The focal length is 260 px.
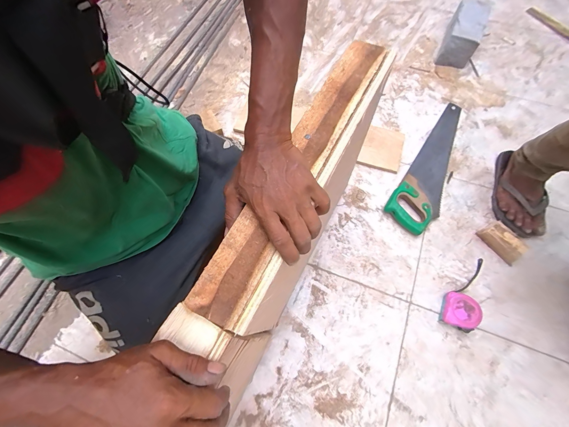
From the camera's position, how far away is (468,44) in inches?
35.10

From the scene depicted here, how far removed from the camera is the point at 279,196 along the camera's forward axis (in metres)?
0.280

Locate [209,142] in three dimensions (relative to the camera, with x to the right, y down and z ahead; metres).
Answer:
(-0.151, -0.144, 0.530)

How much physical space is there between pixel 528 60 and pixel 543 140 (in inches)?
25.16

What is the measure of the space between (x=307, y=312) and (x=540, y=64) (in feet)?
4.009

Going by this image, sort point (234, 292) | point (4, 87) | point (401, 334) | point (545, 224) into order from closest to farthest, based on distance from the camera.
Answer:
point (4, 87)
point (234, 292)
point (401, 334)
point (545, 224)

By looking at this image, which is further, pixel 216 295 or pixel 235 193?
pixel 235 193

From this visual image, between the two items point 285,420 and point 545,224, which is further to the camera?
point 545,224

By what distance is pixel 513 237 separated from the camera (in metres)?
0.662

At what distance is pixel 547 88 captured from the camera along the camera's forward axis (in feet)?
2.970

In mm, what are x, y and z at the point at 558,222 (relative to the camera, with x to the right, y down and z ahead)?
(752, 23, 721)

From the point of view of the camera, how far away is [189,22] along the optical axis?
112.7 centimetres

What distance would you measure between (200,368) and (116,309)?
268mm

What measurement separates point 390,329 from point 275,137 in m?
0.557

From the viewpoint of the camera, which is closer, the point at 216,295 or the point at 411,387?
the point at 216,295

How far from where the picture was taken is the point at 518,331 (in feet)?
2.021

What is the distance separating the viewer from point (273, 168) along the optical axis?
29.0cm

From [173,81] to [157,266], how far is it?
0.807 m

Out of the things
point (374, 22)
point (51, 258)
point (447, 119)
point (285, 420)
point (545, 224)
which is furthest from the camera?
point (374, 22)

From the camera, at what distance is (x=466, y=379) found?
589 millimetres

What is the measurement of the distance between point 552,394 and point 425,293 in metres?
0.313

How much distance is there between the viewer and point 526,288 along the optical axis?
25.64 inches

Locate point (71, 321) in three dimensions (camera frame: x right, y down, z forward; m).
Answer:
(-0.527, 0.266, 0.649)
